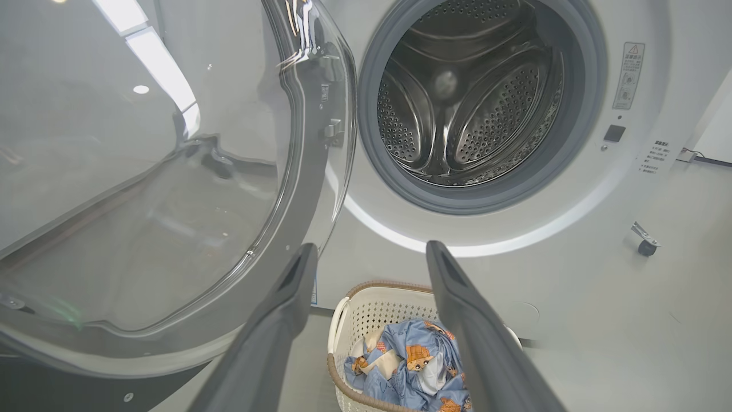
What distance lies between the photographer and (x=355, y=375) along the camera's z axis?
1.536 ft

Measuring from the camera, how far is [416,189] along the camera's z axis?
42.8 cm

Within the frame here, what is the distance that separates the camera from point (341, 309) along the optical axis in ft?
1.421

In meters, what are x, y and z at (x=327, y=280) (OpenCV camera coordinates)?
(-0.070, 0.157, 0.533)

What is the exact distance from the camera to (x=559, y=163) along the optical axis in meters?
0.376

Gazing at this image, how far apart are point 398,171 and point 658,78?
32.3cm

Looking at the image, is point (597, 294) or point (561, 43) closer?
point (561, 43)

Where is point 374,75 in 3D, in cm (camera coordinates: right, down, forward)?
(1.2, -15.1, 34.7)

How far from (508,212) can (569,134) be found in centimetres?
13.5

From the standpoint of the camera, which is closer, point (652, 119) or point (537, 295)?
point (652, 119)

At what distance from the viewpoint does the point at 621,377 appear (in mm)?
514

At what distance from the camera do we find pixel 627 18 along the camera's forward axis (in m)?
0.283

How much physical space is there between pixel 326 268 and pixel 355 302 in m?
0.081

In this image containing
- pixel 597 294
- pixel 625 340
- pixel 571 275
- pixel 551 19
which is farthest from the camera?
pixel 597 294

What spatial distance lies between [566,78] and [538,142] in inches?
3.52

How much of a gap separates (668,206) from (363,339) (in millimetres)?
1481

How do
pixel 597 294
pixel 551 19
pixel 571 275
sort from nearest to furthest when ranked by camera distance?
pixel 551 19 < pixel 571 275 < pixel 597 294

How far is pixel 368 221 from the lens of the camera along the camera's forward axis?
0.457 meters

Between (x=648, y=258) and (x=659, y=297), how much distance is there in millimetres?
192

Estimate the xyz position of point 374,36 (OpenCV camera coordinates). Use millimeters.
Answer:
(11, -190, 328)

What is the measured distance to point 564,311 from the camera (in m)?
0.502

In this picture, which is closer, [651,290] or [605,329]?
[605,329]

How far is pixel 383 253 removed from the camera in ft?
1.571
